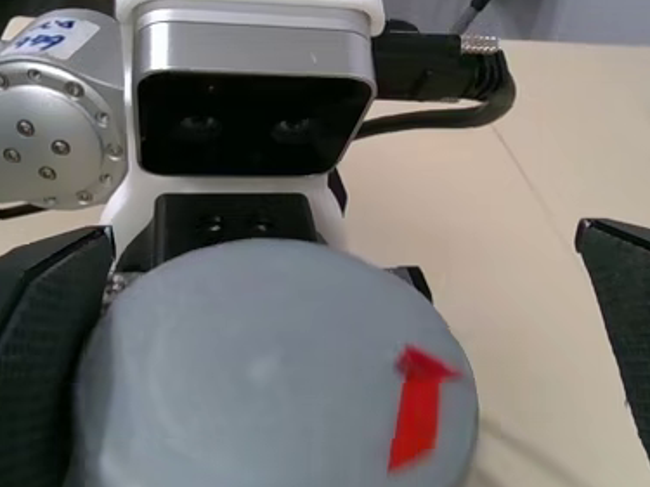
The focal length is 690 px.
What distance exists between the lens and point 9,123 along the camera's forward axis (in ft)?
0.666

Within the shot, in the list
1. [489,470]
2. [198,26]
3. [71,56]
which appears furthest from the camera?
[489,470]

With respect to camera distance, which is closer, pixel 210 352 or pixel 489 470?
pixel 210 352

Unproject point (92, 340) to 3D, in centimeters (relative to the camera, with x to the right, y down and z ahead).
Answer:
(-2.9, 1.2, 8.5)

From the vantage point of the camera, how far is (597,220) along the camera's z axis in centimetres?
9.9

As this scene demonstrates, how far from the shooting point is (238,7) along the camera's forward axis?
111 mm

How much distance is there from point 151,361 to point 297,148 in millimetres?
68

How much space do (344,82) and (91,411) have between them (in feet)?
0.222

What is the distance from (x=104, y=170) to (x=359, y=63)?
0.125m

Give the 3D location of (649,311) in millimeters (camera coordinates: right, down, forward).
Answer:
(40, 8, 86)

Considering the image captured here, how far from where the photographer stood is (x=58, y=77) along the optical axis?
0.197 metres

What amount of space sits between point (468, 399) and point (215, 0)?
7.3 cm

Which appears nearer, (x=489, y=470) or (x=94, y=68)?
(x=94, y=68)

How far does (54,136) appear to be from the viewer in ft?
0.672

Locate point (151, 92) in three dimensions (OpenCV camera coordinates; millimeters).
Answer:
(-30, -26, 114)

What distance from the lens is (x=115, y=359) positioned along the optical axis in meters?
0.081

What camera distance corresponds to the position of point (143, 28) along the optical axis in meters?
0.109

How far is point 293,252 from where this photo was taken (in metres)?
0.094

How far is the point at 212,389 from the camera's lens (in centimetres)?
7.7

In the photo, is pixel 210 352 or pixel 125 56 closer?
pixel 210 352

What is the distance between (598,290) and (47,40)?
18.1cm

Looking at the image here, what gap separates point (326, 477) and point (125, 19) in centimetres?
8.1

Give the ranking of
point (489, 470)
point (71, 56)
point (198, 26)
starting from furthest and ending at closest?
point (489, 470) > point (71, 56) > point (198, 26)
